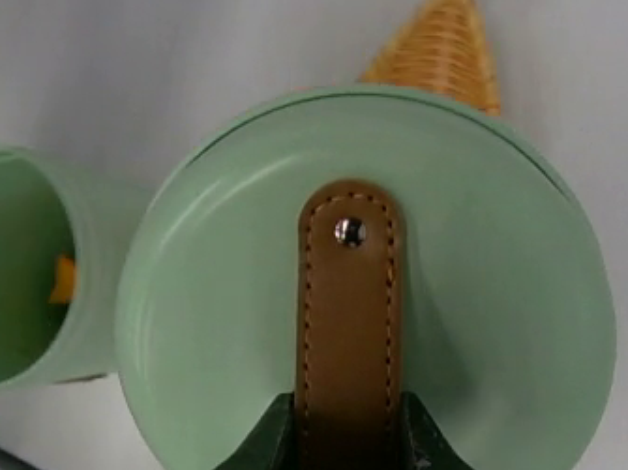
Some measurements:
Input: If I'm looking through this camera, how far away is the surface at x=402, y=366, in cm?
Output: 13.8 centimetres
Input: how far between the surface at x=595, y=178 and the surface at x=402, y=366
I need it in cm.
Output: 29.4 centimetres
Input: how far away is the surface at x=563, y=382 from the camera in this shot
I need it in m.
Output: 0.150 metres
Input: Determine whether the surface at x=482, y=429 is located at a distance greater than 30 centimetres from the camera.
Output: No
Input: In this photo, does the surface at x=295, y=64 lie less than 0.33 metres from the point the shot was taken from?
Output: No
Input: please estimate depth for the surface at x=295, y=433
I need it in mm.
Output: 114 millimetres
